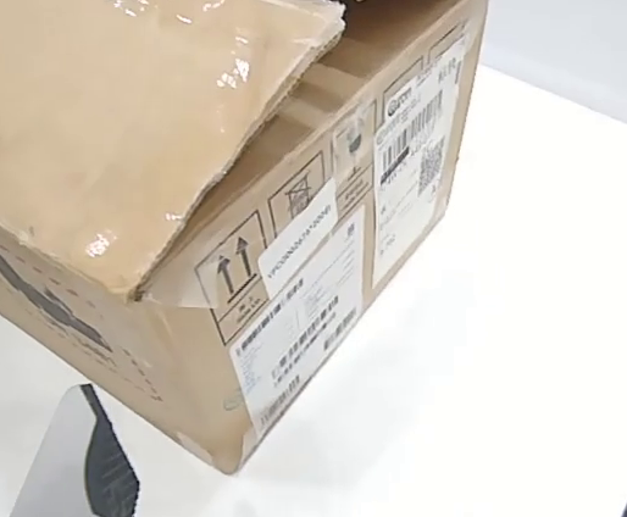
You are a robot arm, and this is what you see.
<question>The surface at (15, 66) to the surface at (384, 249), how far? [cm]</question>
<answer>I'd say 19.0cm.</answer>
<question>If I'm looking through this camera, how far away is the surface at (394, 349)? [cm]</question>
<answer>Roughly 34.7cm from the viewpoint.</answer>
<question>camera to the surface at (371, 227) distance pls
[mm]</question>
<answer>It's 306mm away.</answer>
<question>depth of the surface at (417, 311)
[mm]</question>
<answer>About 362mm.</answer>
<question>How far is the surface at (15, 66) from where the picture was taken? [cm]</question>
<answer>The surface at (15, 66) sits about 23.6cm away.</answer>
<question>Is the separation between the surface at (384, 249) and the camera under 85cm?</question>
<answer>Yes.</answer>
